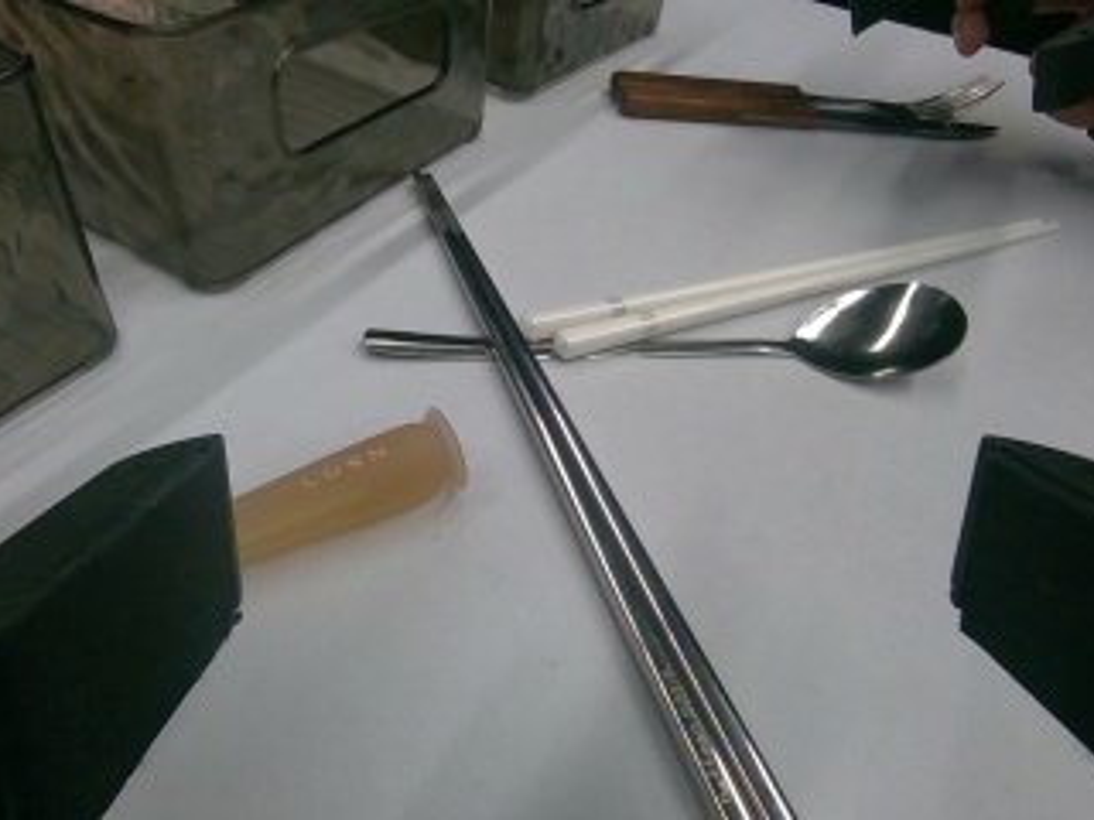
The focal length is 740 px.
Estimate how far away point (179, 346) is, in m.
0.209
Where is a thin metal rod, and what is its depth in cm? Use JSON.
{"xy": [688, 708], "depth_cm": 15.5}
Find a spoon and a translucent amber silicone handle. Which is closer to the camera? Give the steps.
Spoon: at (890, 326), depth ≈ 22.8 cm
Translucent amber silicone handle: at (398, 469), depth ≈ 17.3 cm
Depths: 17.3 < 22.8
Answer: translucent amber silicone handle
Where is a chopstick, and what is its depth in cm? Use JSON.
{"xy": [603, 322], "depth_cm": 22.9}
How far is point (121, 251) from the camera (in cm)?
23.4
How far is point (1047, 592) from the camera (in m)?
0.074
